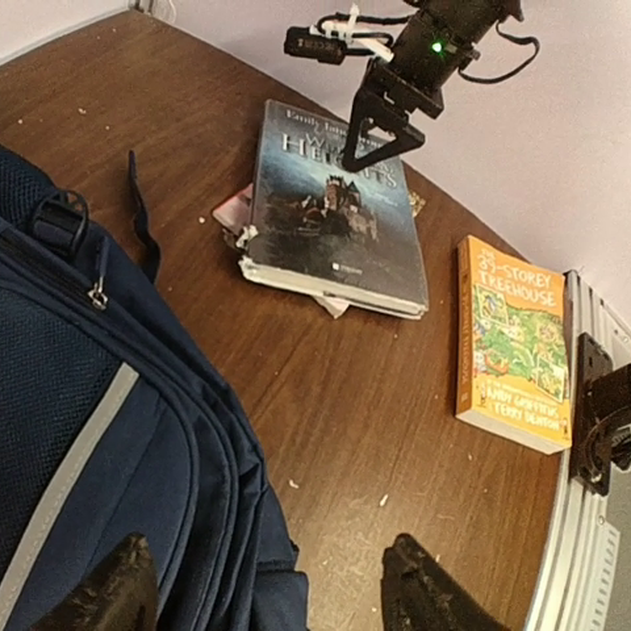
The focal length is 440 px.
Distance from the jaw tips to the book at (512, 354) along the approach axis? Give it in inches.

10.1 in.

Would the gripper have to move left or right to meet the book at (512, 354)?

Right.

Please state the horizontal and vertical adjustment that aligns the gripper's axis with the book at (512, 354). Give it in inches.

Right 8.7 in; down 3.3 in.

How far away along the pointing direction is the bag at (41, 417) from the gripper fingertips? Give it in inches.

3.1 in.

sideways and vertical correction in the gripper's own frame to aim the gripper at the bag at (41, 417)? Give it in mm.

Left 99 mm; down 20 mm.

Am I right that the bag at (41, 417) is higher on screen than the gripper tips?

Yes.

